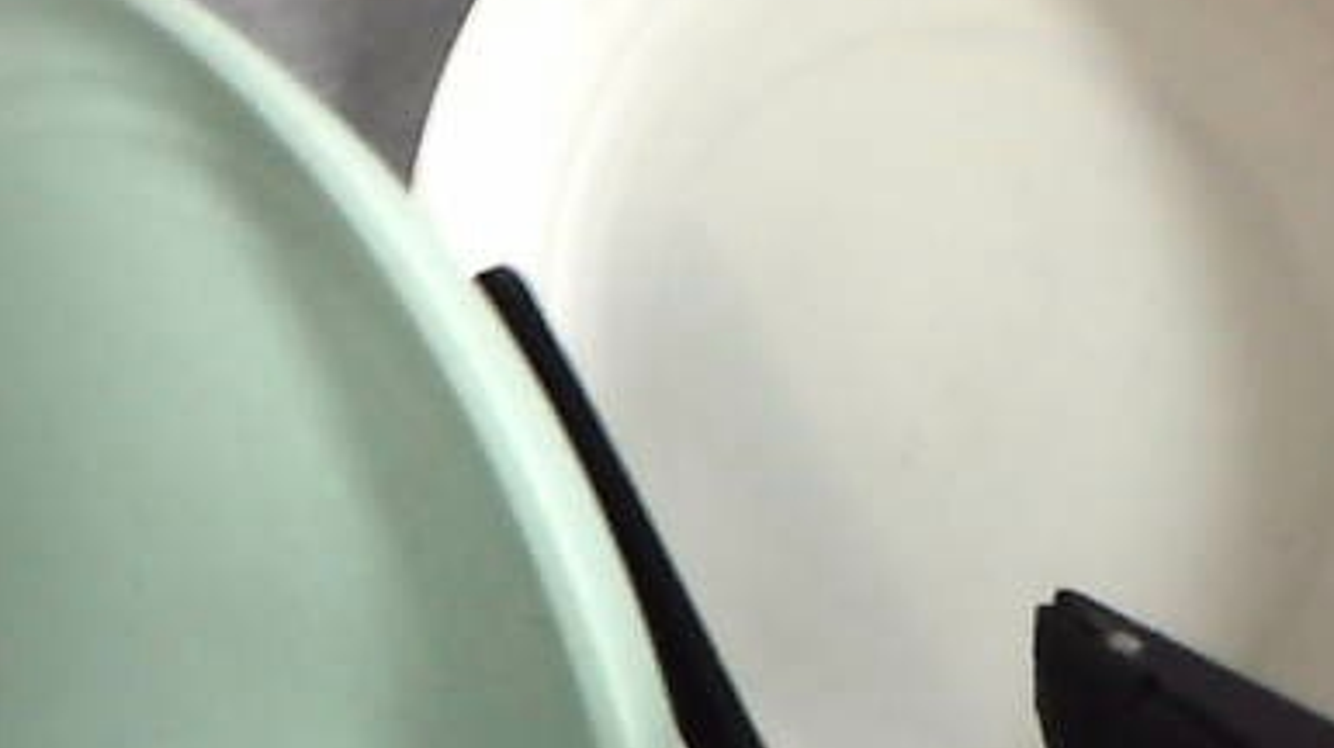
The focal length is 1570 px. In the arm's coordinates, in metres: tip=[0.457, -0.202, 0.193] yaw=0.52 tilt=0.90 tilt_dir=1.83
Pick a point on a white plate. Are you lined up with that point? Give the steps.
White plate: pixel (1013, 174)
Where the gripper would land, going straight down: (510, 653)
Error right in the picture ≈ 0.091 m
Error up in the picture ≈ 0.092 m
Picture right, in the arm's axes = (cos(yaw), sin(yaw)) = (cos(0.52), sin(0.52)) = (0.868, 0.497)
Picture up, in the arm's axes = (-sin(yaw), cos(yaw)) = (-0.497, 0.868)
Move = error right × picture right + error up × picture up = 0.091 × (0.868, 0.497) + 0.092 × (-0.497, 0.868) = (0.033, 0.125) m
Target = tip + move = (0.457, -0.202) + (0.033, 0.125) = (0.490, -0.077) m
Length of the move = √(0.033² + 0.125²) = 0.129 m
Lined up (within 0.02 m)? 0.129 ≥ 0.02, so no
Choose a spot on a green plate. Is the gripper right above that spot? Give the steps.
Green plate: pixel (12, 306)
Where the gripper would land, going straight down: (510, 653)
Error right in the picture ≈ -0.046 m
Error up in the picture ≈ 0.051 m
Picture right, in the arm's axes = (cos(yaw), sin(yaw)) = (cos(0.52), sin(0.52)) = (0.868, 0.497)
Picture up, in the arm's axes = (-sin(yaw), cos(yaw)) = (-0.497, 0.868)
Move = error right × picture right + error up × picture up = -0.046 × (0.868, 0.497) + 0.051 × (-0.497, 0.868) = (-0.065, 0.021) m
Target = tip + move = (0.457, -0.202) + (-0.065, 0.021) = (0.392, -0.181) m
Length of the move = √((-0.065)² + 0.021²) = 0.068 m
Lined up (within 0.02 m)? 0.068 ≥ 0.02, so no
